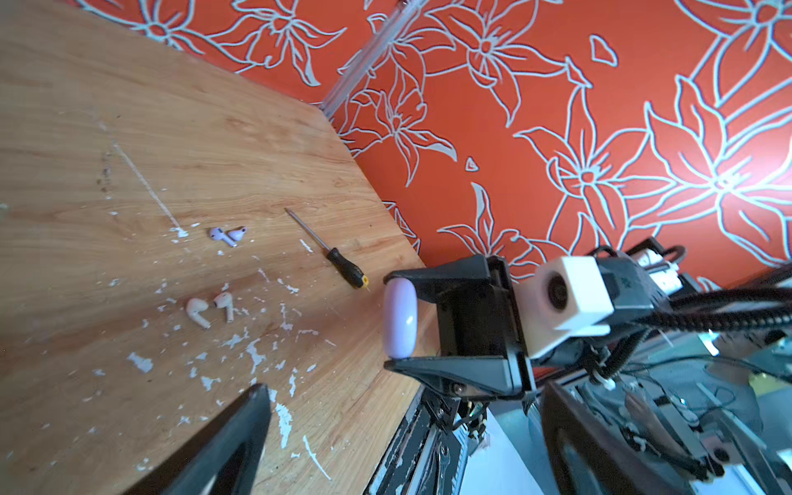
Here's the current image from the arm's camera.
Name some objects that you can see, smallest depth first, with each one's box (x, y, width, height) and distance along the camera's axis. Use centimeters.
1. white earbud: [185, 298, 25, 31]; 28.0 cm
2. white earbud: [213, 292, 20, 31]; 30.5 cm
3. black yellow screwdriver: [285, 208, 84, 81]; 49.0 cm

